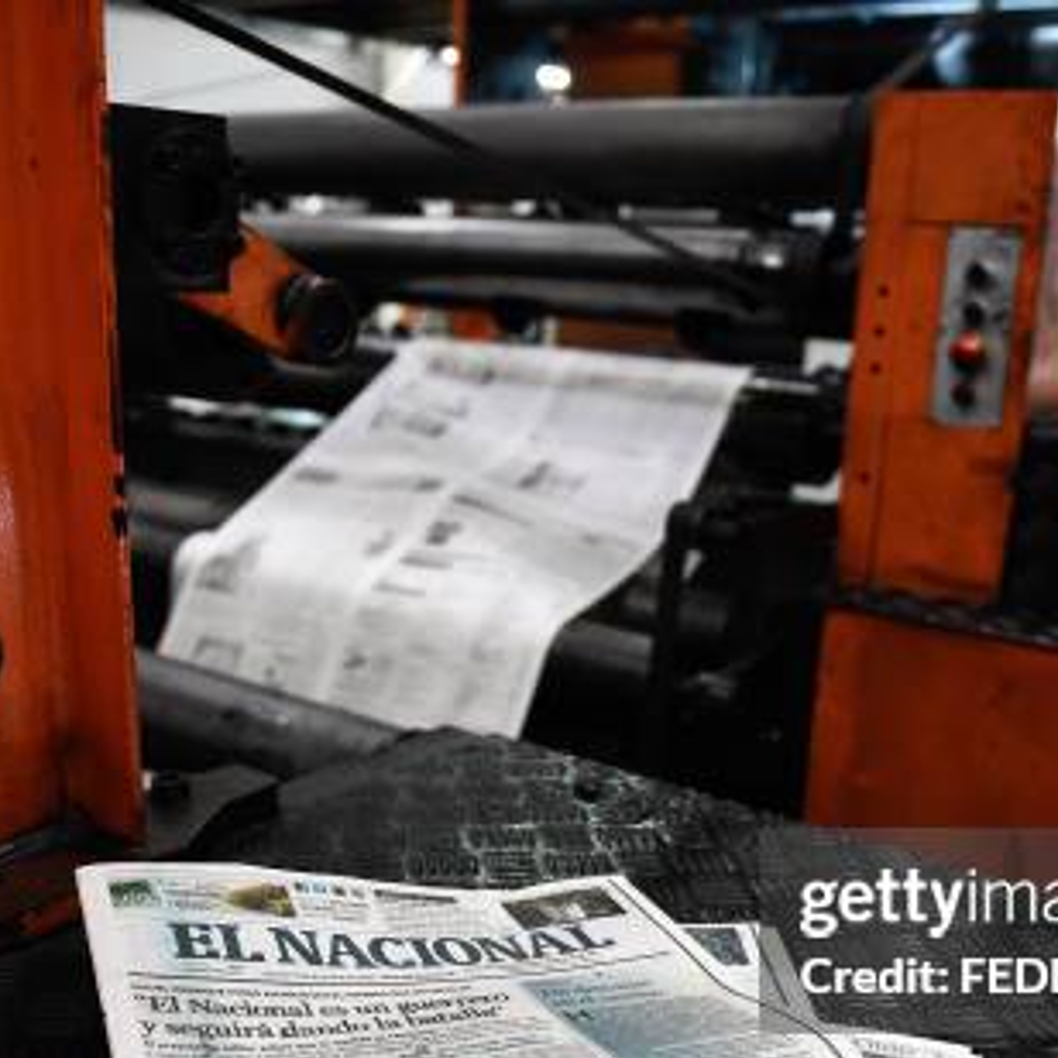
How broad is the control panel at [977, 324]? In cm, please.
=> It's about 6.8 centimetres across.
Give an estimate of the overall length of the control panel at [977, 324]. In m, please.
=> I'd guess 0.192 metres.
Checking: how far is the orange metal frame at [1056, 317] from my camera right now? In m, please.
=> The camera is 1.777 metres from the orange metal frame at [1056, 317].
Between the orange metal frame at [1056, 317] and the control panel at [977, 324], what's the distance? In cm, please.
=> That's roughly 10.0 centimetres.
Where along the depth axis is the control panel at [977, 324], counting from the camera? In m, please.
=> Roughly 1.734 metres from the viewpoint.
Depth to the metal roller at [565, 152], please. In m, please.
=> Estimated at 2.070 metres.
